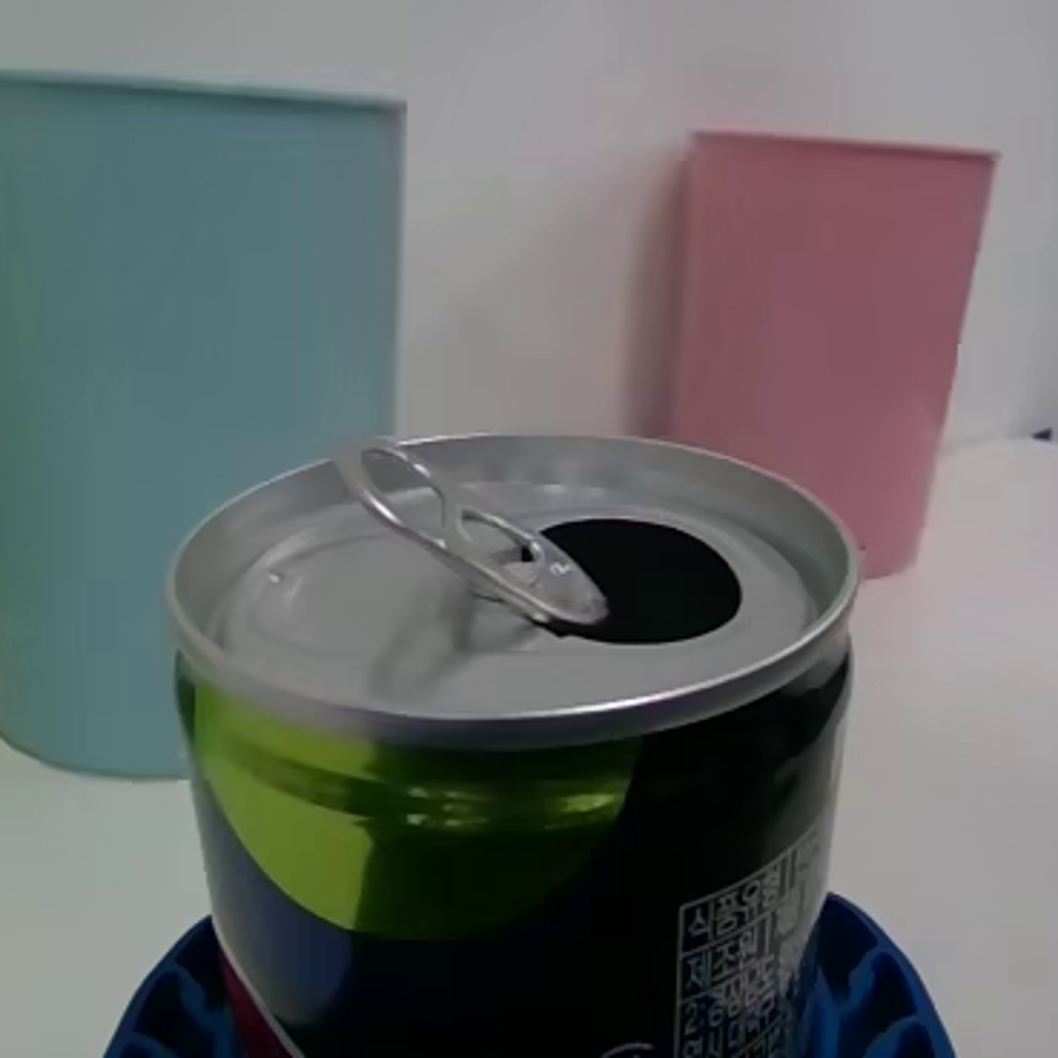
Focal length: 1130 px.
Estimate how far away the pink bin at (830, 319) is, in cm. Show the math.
True size ≈ 14.7 cm
Opposite edges: (680, 315), (953, 369)
Size in the image = √((953 − 680)² + (369 − 315)²) = 278 px
Depth = focal length × true size / size in the image = 1130 × 14.7 / 278 = 59.8 cm
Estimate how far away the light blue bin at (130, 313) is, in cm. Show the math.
True size ≈ 22.2 cm
Opposite edges: (134, 772), (157, 84)
Size in the image = √((157 − 134)² + (772 − 84)²) = 688 px
Depth = focal length × true size / size in the image = 1130 × 22.2 / 688 = 36.5 cm
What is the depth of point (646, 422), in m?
0.687
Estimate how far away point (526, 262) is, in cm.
60.2
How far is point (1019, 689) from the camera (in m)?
0.496
